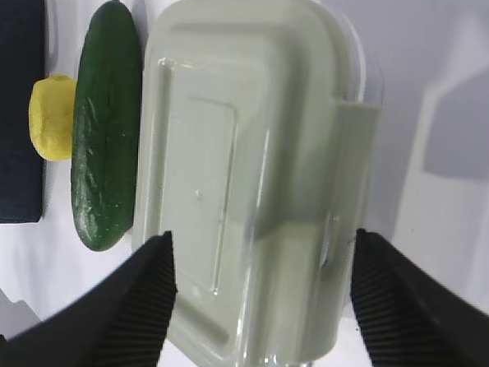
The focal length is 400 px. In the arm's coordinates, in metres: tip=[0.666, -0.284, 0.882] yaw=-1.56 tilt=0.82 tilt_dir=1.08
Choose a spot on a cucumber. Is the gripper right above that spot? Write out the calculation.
Cucumber: pixel (107, 119)
Going straight down, the gripper lands at: (279, 253)
Error right in the image ≈ -0.173 m
Error up in the image ≈ 0.052 m
Image right, in the arm's axes = (cos(yaw), sin(yaw)) = (cos(-1.56), sin(-1.56)) = (0.011, -1.000)
Image up, in the arm's axes = (-sin(yaw), cos(yaw)) = (1.000, 0.011)
Move = error right × image right + error up × image up = -0.173 × (0.011, -1.000) + 0.052 × (1.000, 0.011) = (0.050, 0.174) m
New position = tip + move = (0.666, -0.284) + (0.050, 0.174) = (0.716, -0.110) m
Length of the move = √(0.050² + 0.174²) = 0.181 m
Lined up (within 0.02 m)? 0.181 ≥ 0.02, so no
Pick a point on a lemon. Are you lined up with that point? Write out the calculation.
Lemon: pixel (52, 103)
Going straight down, the gripper lands at: (279, 253)
Error right in the image ≈ -0.250 m
Error up in the image ≈ 0.068 m
Image right, in the arm's axes = (cos(yaw), sin(yaw)) = (cos(-1.56), sin(-1.56)) = (0.011, -1.000)
Image up, in the arm's axes = (-sin(yaw), cos(yaw)) = (1.000, 0.011)
Move = error right × image right + error up × image up = -0.250 × (0.011, -1.000) + 0.068 × (1.000, 0.011) = (0.065, 0.251) m
New position = tip + move = (0.666, -0.284) + (0.065, 0.251) = (0.731, -0.033) m
Length of the move = √(0.065² + 0.251²) = 0.259 m
Lined up (within 0.02 m)? 0.259 ≥ 0.02, so no
